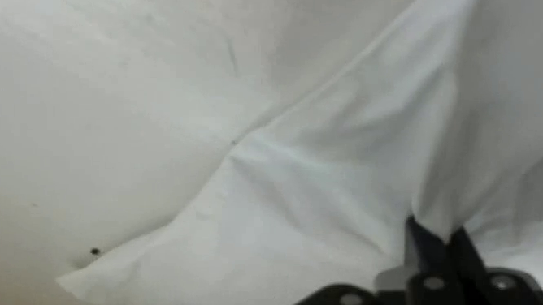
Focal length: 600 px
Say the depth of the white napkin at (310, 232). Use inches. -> Around 7in.
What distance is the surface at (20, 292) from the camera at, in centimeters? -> Around 20cm.
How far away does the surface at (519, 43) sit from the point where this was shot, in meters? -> Around 0.14m.
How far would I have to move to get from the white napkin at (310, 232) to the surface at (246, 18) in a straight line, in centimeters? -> Around 6cm.
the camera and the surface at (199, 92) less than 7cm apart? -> No.
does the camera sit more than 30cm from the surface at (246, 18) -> No.
